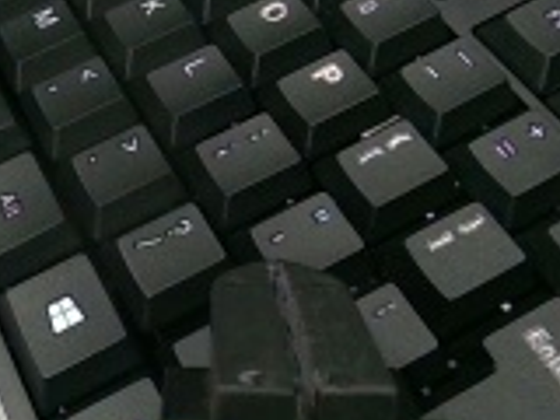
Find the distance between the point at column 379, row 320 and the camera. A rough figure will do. 4in
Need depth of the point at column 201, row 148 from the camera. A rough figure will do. 5in
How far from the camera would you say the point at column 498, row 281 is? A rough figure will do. 5in
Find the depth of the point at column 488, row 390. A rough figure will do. 4in
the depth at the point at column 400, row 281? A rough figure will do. 5in
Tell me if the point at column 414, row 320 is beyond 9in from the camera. nope
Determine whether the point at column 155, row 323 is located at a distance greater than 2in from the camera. yep
